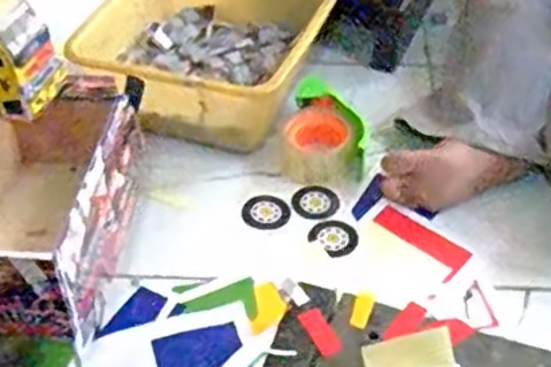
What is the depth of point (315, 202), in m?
0.948
